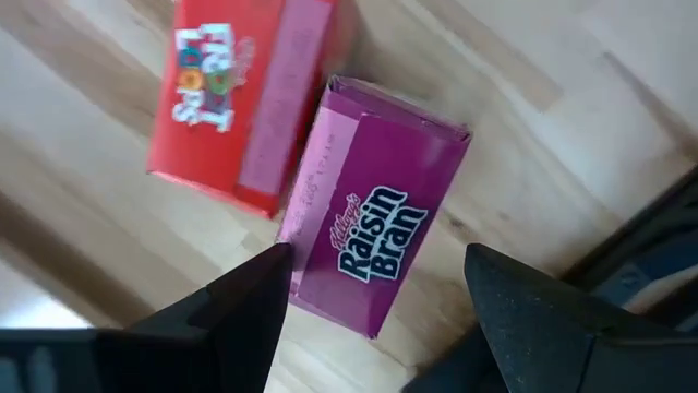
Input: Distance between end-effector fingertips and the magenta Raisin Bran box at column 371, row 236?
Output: About 0.6 inches.
